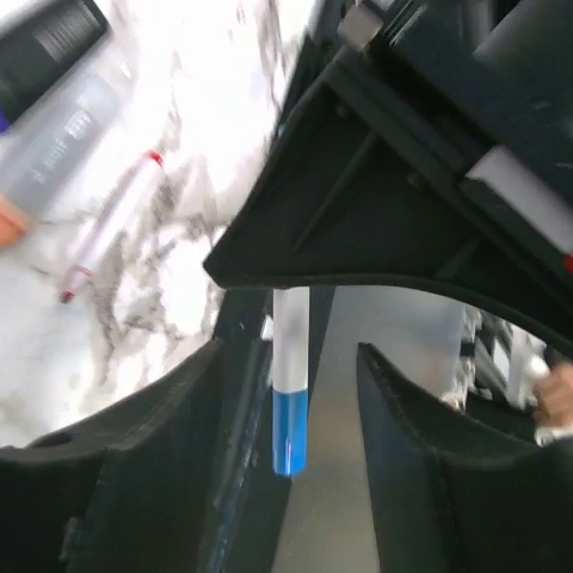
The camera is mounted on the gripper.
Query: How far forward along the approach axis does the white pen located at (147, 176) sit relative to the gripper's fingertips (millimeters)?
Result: 113
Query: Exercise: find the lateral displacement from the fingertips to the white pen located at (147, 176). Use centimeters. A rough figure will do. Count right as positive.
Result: -8
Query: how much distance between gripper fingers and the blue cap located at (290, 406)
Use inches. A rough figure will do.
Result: 1
